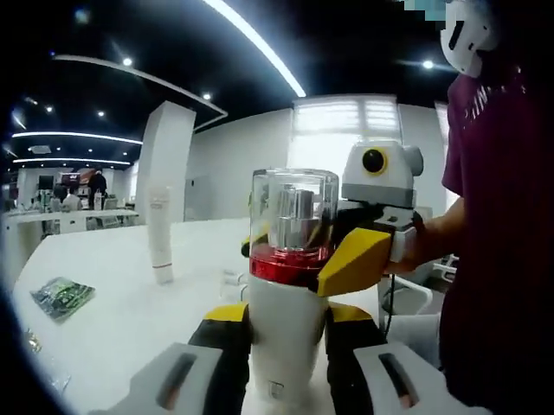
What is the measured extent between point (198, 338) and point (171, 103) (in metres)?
3.343

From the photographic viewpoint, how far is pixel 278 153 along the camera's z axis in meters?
2.751

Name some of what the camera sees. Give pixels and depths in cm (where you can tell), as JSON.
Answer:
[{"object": "tall white tube", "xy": [159, 233], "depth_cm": 26.2}, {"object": "white table", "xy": [130, 319]}, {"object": "green packet", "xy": [61, 296]}, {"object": "white bottle", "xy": [291, 303], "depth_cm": 7.9}, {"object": "dark red shirt", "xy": [498, 216]}]

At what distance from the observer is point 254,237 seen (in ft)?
0.283

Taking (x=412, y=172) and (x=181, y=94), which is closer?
(x=412, y=172)

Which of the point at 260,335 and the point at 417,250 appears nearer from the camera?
the point at 260,335

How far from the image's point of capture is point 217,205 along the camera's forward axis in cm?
323.7

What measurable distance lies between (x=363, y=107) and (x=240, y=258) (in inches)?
110.23

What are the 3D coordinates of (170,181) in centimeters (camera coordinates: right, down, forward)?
(-177.4, -59.7, 241.2)

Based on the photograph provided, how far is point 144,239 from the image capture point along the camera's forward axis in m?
0.553

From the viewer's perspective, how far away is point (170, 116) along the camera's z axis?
2.148 m

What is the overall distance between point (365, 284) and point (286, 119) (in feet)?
10.145

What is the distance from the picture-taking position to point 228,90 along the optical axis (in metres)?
2.351

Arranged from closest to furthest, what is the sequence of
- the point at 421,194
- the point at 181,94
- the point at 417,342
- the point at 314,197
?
the point at 314,197 → the point at 417,342 → the point at 421,194 → the point at 181,94

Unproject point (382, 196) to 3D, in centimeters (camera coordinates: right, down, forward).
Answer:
(8.9, -2.1, 15.1)

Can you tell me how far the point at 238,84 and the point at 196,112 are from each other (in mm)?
968

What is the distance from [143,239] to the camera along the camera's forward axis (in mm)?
544

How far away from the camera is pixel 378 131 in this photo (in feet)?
7.051
